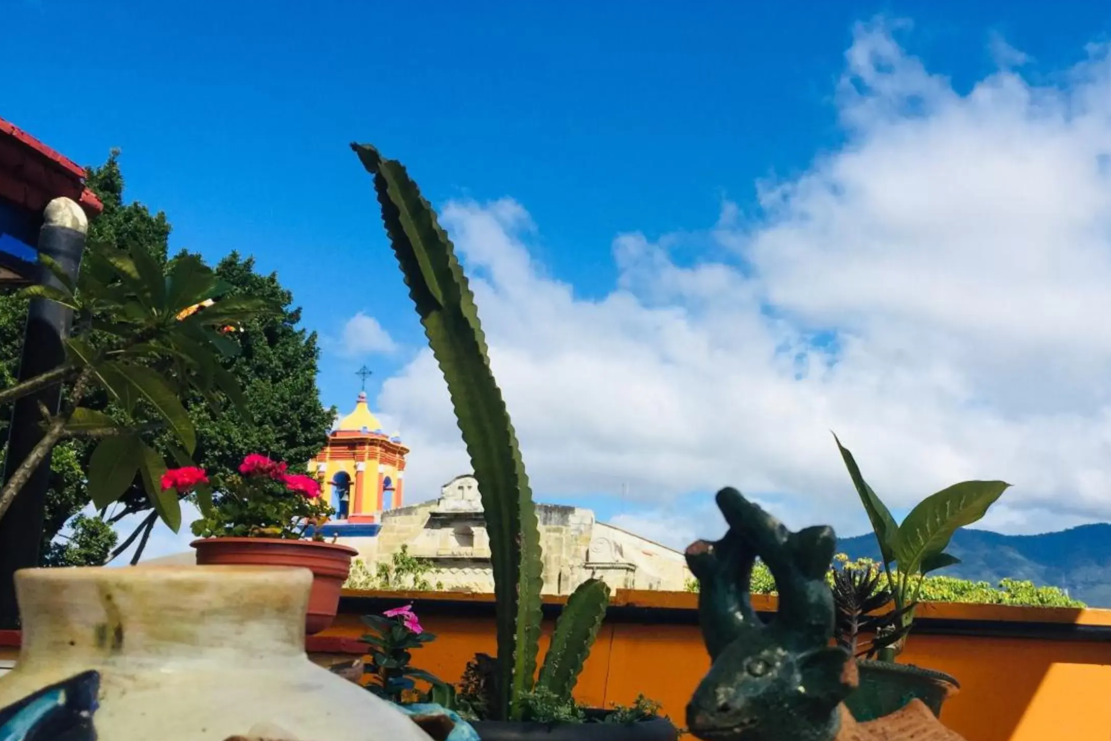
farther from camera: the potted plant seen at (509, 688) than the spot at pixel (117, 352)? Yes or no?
Yes.
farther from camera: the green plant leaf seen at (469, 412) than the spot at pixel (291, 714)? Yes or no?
Yes.
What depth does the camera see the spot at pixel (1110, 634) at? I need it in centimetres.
The camera is 242.0 cm from the spot at pixel (1110, 634).
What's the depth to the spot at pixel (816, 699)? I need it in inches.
Somewhere near 38.9 in.
